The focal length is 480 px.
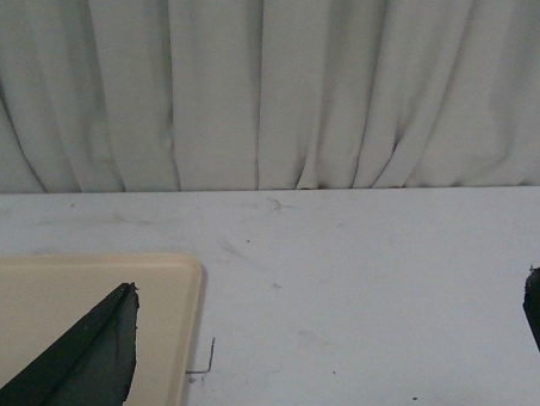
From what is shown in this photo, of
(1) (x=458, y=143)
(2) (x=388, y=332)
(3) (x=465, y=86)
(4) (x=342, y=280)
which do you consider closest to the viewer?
(2) (x=388, y=332)

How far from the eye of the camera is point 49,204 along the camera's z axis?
0.619 metres

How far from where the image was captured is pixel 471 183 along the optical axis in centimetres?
63.8

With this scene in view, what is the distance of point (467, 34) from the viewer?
494mm

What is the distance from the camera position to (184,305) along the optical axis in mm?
465

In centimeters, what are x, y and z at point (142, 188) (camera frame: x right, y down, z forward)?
(-17.0, -2.0, 63.4)

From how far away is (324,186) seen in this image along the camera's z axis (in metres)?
0.638

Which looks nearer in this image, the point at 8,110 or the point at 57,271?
the point at 57,271

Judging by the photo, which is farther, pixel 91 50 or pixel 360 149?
pixel 360 149

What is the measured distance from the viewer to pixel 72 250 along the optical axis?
53.9 cm

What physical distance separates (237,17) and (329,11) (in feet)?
0.312

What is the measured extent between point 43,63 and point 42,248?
0.205 meters

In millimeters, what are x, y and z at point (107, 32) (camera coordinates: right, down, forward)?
(-166, -175, 478)

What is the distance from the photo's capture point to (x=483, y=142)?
584 mm

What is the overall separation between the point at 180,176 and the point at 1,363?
0.292 metres

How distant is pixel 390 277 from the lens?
1.633 feet

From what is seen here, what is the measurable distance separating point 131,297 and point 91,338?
0.055 ft

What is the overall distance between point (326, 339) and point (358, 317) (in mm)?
43

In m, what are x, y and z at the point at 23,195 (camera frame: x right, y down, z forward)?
(-0.331, -0.011, 0.637)

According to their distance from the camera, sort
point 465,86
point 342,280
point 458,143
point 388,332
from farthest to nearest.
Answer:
point 458,143 → point 465,86 → point 342,280 → point 388,332

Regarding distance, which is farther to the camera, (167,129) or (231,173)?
(231,173)

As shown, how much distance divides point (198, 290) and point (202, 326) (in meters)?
0.042

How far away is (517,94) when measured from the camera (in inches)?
21.41
